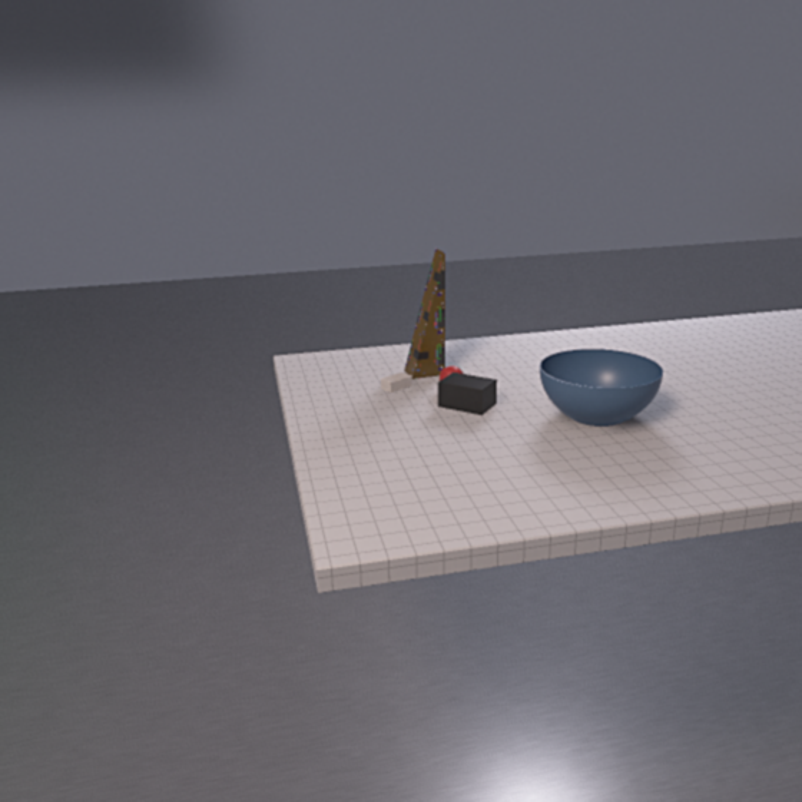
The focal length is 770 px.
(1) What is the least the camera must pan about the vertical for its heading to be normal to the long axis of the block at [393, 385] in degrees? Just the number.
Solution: 40
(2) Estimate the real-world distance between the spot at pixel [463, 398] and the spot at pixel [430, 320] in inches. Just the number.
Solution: 6.9
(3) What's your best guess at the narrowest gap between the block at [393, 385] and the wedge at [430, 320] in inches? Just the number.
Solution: 0.8
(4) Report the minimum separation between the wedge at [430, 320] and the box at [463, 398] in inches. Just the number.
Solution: 3.7
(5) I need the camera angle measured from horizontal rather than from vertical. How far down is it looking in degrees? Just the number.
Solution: 22
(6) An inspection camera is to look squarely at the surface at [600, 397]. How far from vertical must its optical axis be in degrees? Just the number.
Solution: 81
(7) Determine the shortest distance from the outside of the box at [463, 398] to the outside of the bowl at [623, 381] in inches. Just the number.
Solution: 2.6
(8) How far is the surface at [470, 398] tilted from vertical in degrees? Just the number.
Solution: 0
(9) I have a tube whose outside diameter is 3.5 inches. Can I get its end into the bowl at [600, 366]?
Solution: Yes
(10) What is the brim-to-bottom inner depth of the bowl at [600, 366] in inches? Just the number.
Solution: 2.6
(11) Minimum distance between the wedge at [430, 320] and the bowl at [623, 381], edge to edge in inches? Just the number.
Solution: 7.6
